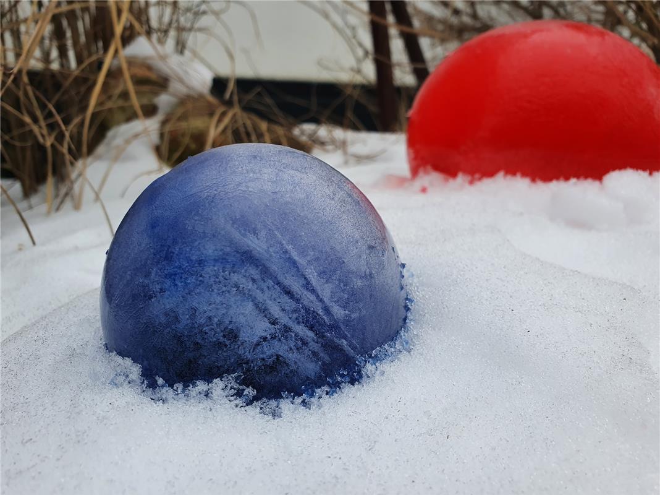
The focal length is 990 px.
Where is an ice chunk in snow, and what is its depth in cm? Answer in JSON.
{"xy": [251, 273], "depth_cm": 57.7}
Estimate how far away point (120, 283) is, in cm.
59.6
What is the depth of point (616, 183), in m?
0.858
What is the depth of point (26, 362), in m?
0.643
